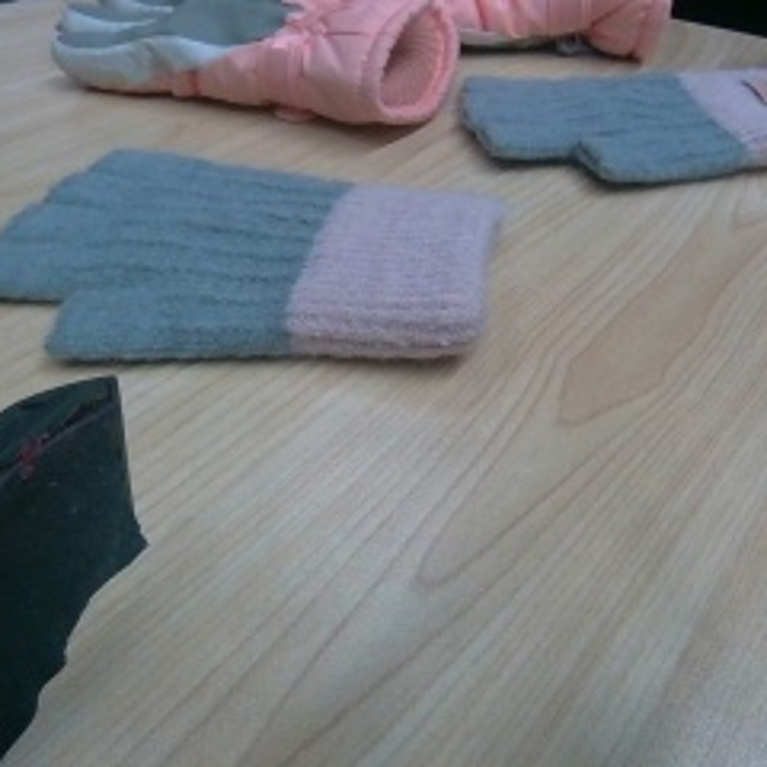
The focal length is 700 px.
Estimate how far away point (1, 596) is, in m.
0.068
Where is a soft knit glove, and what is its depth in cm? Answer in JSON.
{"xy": [343, 59], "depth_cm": 27.6}
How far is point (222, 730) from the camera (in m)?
0.118
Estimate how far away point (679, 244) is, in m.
0.239
